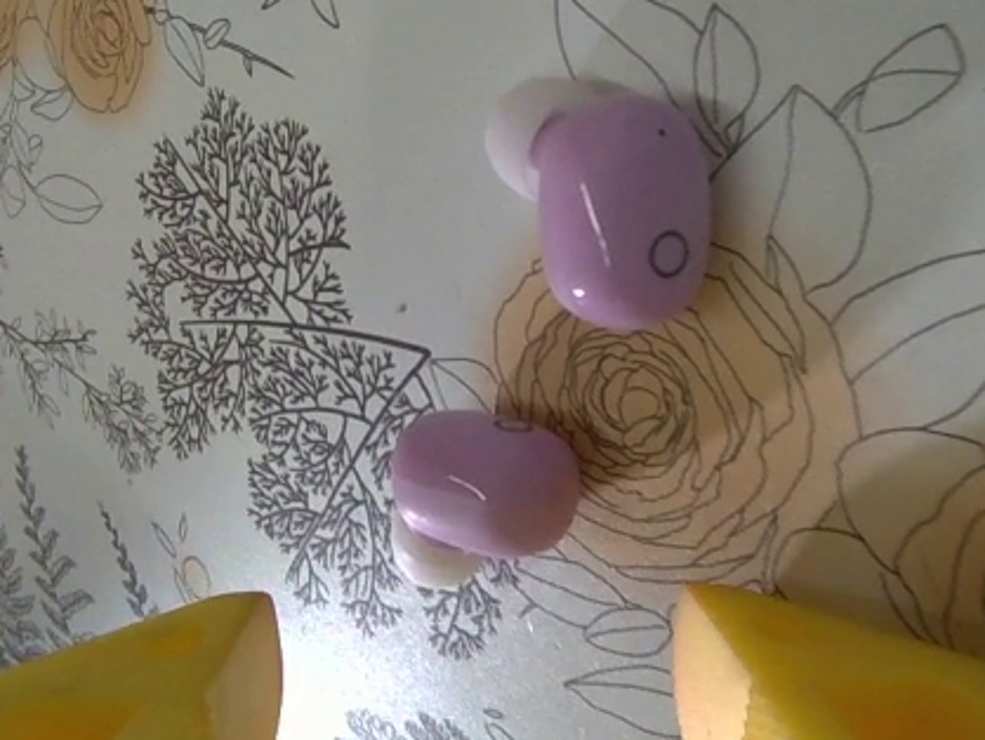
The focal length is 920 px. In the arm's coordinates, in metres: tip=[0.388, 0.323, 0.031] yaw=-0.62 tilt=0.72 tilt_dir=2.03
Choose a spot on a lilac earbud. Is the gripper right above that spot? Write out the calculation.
Lilac earbud: pixel (609, 159)
Where the gripper would land: (561, 577)
Offset right in the image ≈ 0.014 m
Offset up in the image ≈ 0.047 m
Image right, in the arm's axes = (cos(yaw), sin(yaw)) = (cos(-0.62), sin(-0.62)) = (0.814, -0.581)
Image up, in the arm's axes = (-sin(yaw), cos(yaw)) = (0.581, 0.814)
Move = offset right · image right + offset up · image up = 0.014 · (0.814, -0.581) + 0.047 · (0.581, 0.814) = (0.039, 0.030) m
Target = tip + move = (0.388, 0.323) + (0.039, 0.030) = (0.427, 0.353) m
Distance to move = √(0.039² + 0.030²) = 0.049 m
Lined up (within 0.02 m)? 0.049 ≥ 0.02, so no
